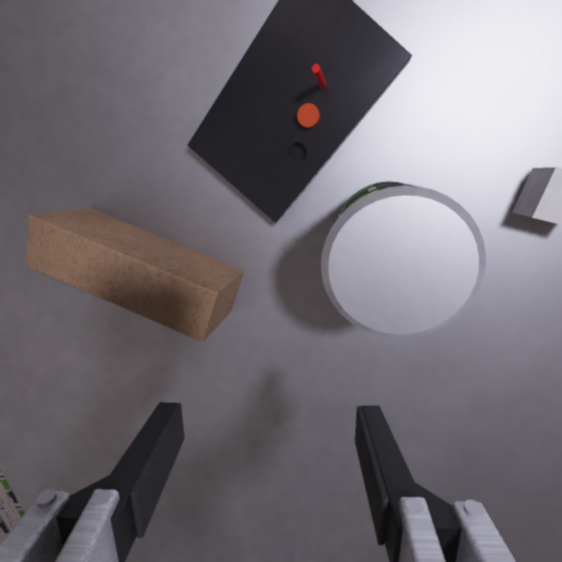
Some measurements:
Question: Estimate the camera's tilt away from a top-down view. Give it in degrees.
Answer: 21

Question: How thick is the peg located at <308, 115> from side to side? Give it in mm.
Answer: 14

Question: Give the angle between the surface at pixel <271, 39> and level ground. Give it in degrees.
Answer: 0

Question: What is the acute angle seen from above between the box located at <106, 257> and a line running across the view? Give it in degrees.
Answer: 19

